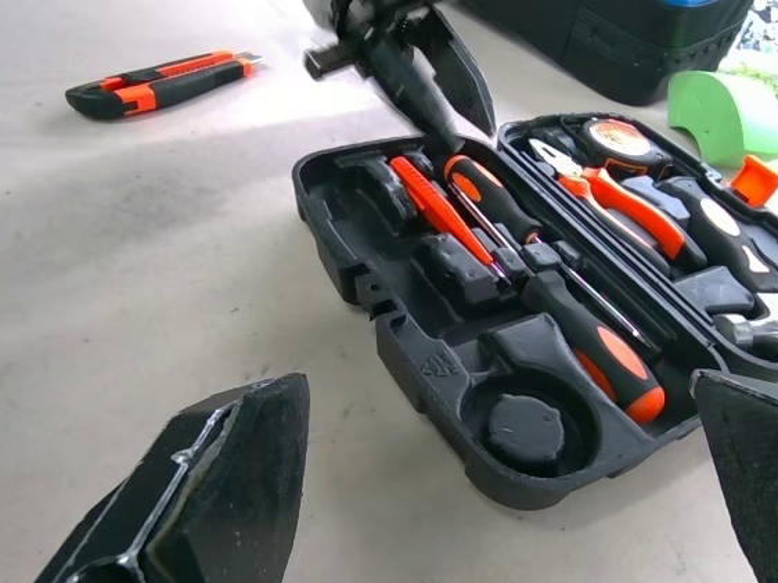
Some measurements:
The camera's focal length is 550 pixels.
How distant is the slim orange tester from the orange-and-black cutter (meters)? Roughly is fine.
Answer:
around 0.22 metres
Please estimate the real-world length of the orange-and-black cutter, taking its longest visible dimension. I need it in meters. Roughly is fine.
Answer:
around 0.14 metres
